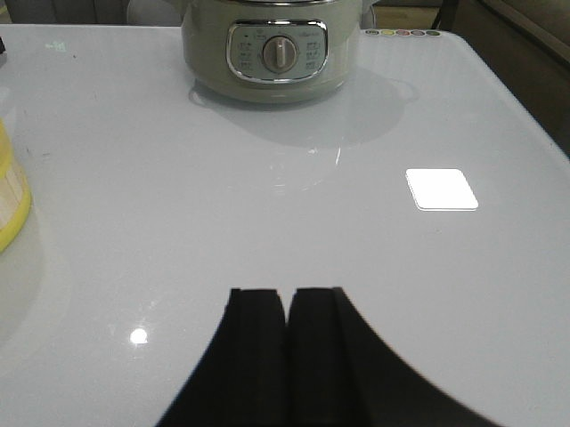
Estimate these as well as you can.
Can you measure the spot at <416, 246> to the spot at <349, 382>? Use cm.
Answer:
34.6
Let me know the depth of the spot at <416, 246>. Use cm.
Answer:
41.2
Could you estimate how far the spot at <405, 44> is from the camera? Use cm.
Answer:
76.8
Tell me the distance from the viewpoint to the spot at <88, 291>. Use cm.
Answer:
36.3
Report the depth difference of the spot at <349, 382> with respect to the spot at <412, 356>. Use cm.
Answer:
-24.5
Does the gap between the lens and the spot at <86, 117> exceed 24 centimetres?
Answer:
yes
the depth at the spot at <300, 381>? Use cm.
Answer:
8.7
